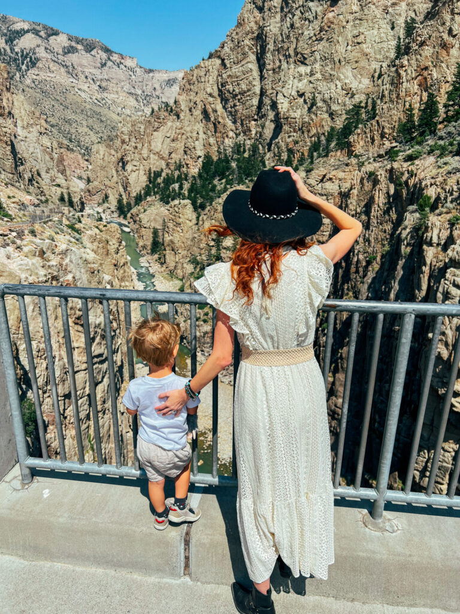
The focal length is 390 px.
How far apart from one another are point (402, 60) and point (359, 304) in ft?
167

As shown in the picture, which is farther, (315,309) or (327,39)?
(327,39)

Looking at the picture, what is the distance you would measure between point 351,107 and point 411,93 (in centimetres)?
2284

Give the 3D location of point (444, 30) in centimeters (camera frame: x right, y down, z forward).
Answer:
(2158, -2779, 3894)

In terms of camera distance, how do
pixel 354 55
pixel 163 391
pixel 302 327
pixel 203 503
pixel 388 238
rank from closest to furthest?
pixel 302 327, pixel 163 391, pixel 203 503, pixel 388 238, pixel 354 55

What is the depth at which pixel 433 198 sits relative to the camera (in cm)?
2177

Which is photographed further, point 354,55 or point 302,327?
point 354,55

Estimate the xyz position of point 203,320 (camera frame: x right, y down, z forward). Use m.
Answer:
(-2.93, 1.48, 42.53)

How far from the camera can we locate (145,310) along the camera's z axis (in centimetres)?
254

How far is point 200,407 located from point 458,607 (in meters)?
32.7

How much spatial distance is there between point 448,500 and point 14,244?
41.1 feet

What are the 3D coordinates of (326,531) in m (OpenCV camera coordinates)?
(0.55, 1.27, 2.19)

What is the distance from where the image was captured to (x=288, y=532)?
7.06ft

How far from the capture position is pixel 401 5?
208 feet

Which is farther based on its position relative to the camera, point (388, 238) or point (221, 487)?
point (388, 238)

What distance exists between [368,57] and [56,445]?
75.0 metres

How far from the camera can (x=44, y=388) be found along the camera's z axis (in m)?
9.55

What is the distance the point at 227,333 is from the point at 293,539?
1231mm

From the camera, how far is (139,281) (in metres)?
65.9

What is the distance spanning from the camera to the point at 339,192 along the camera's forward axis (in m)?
37.3

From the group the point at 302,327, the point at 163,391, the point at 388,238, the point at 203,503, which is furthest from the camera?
the point at 388,238

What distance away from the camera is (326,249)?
6.48 ft

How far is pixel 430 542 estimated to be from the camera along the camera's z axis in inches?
104
